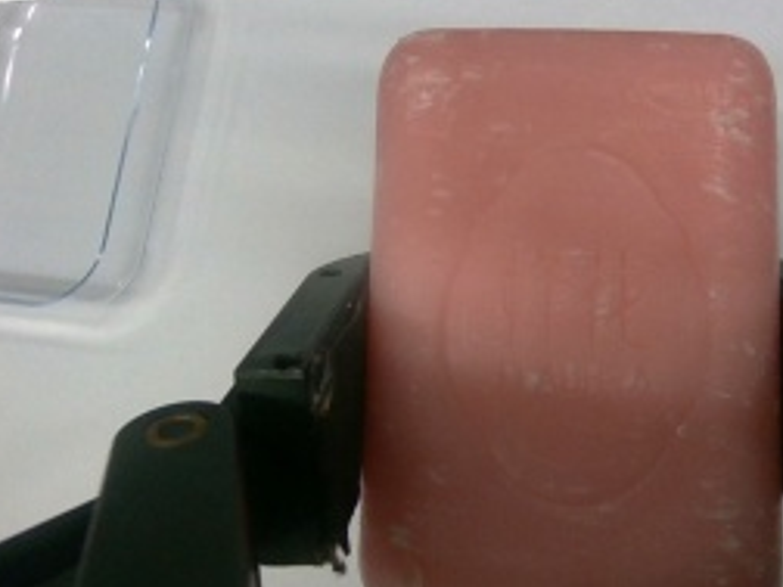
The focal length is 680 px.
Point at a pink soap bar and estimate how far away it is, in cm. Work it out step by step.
Position in the image: (573, 517)
Opposite edges: (371, 335), (775, 335)
Size in pixels = 775 − 371 = 404 px
True size ≈ 5.0 cm
Distance from the camera = focal length × true size / size in pixels = 680 × 5.0 / 404 = 8.4 cm
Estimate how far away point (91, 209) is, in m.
0.250
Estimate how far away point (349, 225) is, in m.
0.235
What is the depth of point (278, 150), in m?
0.244
